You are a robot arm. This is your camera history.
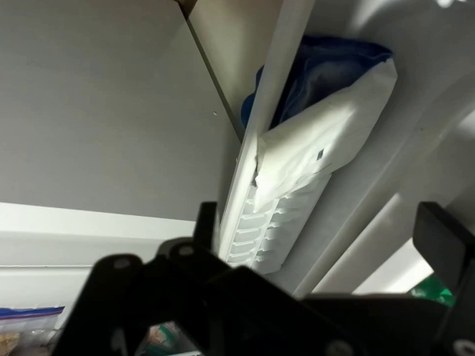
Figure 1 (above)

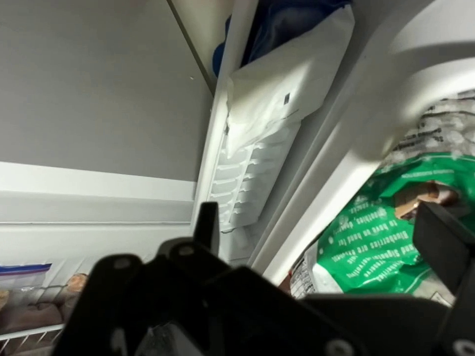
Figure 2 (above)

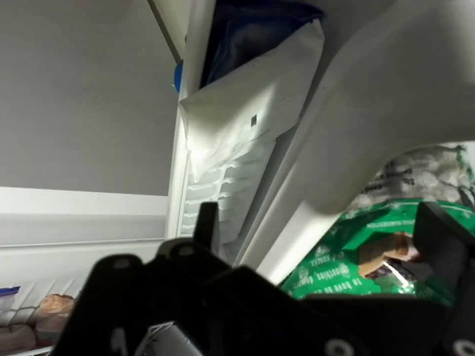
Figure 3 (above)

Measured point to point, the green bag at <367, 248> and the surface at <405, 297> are 91 mm apart.
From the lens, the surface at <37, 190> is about 552 mm away.
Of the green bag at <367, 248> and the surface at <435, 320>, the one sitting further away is the green bag at <367, 248>.
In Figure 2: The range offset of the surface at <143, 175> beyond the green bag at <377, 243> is 445 mm.
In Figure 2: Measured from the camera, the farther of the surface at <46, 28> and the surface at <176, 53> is the surface at <176, 53>.
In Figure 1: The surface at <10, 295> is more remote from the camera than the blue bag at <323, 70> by 263 mm.
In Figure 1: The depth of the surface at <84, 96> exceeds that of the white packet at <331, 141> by 413 mm.
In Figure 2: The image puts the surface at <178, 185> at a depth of 729 mm.
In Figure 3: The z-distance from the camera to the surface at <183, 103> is 275 mm.
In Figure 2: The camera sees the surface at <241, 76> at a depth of 297 mm.
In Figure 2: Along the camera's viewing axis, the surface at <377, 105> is 181 mm out.
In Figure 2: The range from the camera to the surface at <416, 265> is 220 mm.
